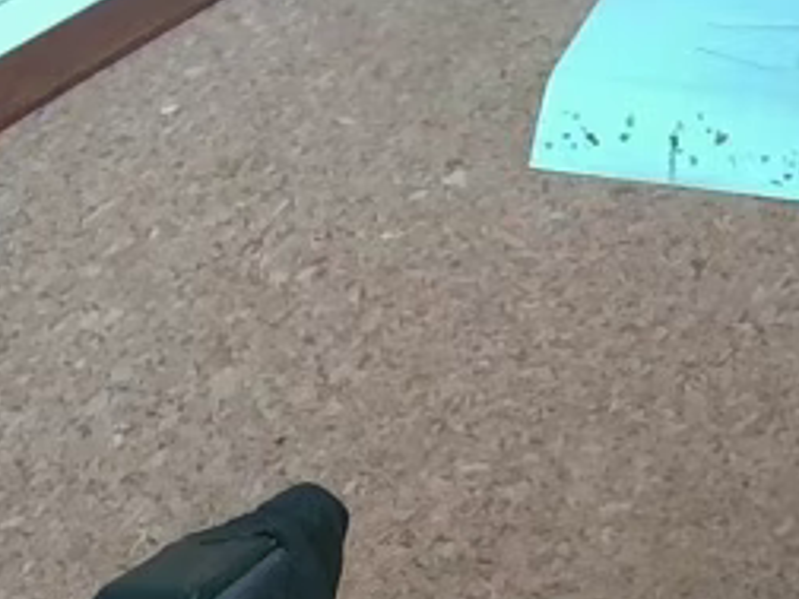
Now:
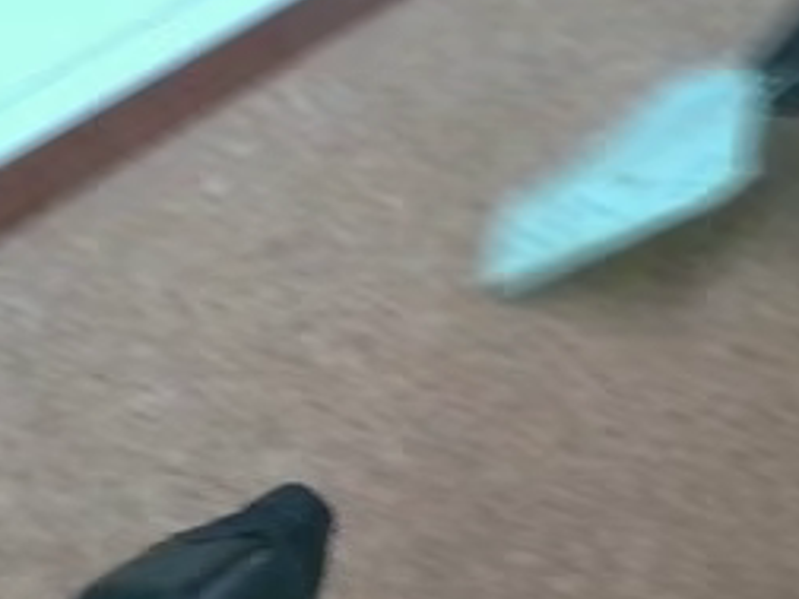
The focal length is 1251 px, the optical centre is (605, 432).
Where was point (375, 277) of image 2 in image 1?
[328, 195]
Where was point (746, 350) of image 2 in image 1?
[699, 261]
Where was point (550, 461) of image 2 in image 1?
[500, 372]
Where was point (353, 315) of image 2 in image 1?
[305, 232]
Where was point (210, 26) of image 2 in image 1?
out of view
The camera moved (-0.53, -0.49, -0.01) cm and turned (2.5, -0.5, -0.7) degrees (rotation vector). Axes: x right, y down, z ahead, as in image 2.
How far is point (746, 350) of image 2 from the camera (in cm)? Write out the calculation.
In image 1: (699, 261)
Lens distortion: small
With the camera's turn undone = (699, 261) rotated by (-2.5, 0.5, 0.7) degrees = (711, 317)
Disparity in x = 711 - 746 = -35 px
Pixels from centre = 711 - 605 = 106 px
Depth = (focal length * move right - pixels from centre * move ahead) / disparity = (1251 * (-0.53) - 106 * (-0.01)) / (-35) = (-663.03 - (-1.06)) / (-35) = -661.97 / (-35) = 18.9 cm
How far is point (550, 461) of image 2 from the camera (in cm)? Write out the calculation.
In image 1: (500, 372)
Lens distortion: small
With the camera's turn undone = (500, 372) rotated by (-2.5, 0.5, 0.7) degrees = (512, 425)
Disparity in x = 512 - 550 = -38 px
Pixels from centre = 512 - 605 = -93 px
Depth = (focal length * move right - pixels from centre * move ahead) / disparity = (1251 * (-0.53) - (-93) * (-0.01)) / (-38) = (-663.03 - 0.93) / (-38) = -663.96 / (-38) = 17.5 cm
